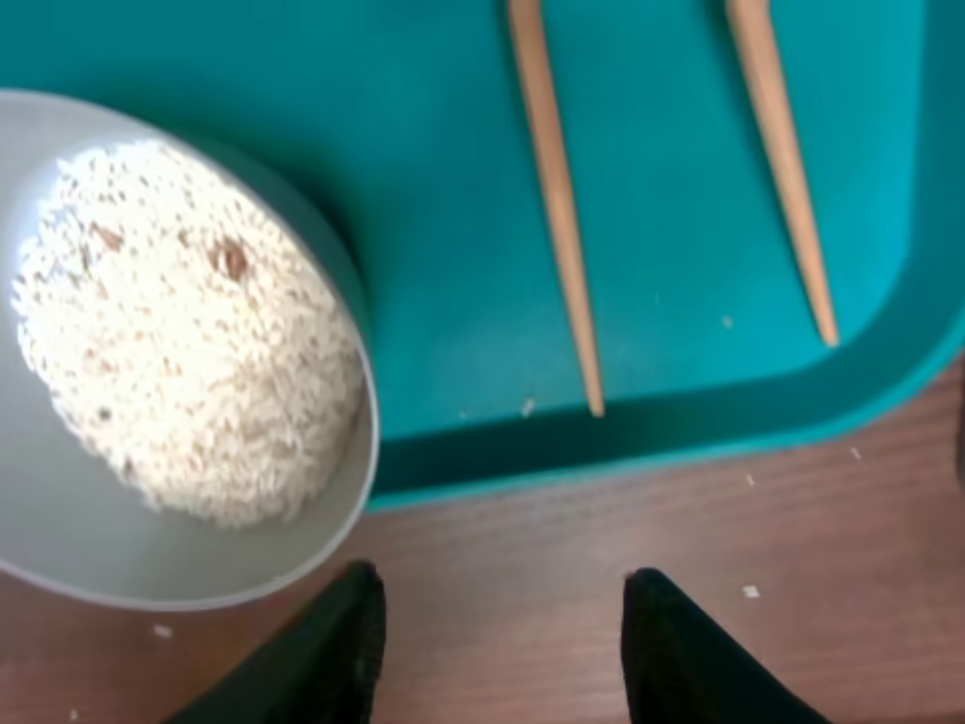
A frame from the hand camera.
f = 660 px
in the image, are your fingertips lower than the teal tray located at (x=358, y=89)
yes
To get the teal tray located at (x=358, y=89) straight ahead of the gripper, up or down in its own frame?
up
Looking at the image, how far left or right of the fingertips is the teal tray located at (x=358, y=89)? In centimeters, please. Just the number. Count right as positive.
-3.3
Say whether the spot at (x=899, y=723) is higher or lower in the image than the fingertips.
lower
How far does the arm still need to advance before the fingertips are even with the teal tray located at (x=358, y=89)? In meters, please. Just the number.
0.091
